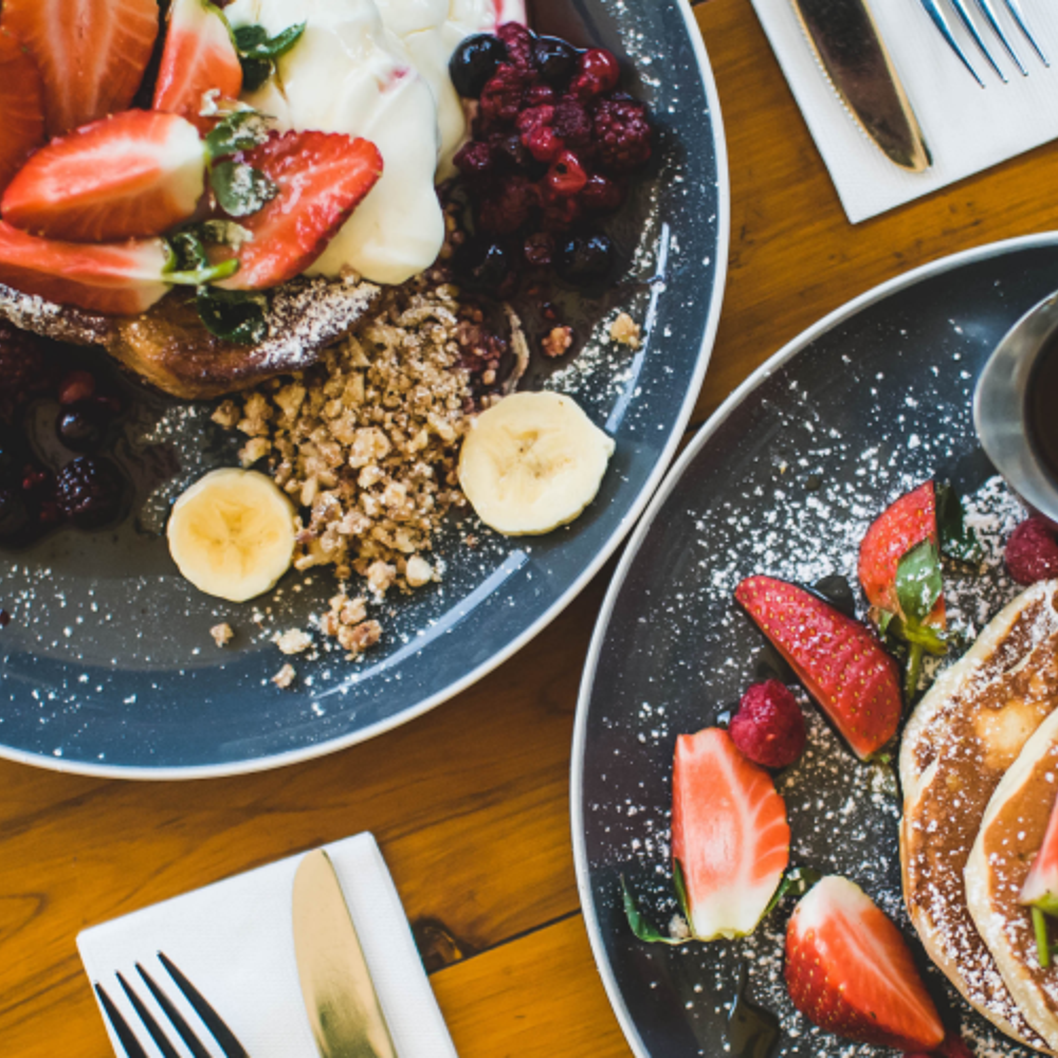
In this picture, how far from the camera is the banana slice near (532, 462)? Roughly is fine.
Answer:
32 cm
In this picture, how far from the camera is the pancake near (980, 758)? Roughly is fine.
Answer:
30 cm
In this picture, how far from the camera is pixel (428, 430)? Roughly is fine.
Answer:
31 cm
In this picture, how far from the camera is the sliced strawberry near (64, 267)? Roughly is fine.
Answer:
29 cm
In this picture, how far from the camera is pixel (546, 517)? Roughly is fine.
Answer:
31 cm
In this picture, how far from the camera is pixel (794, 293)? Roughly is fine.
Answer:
33 cm
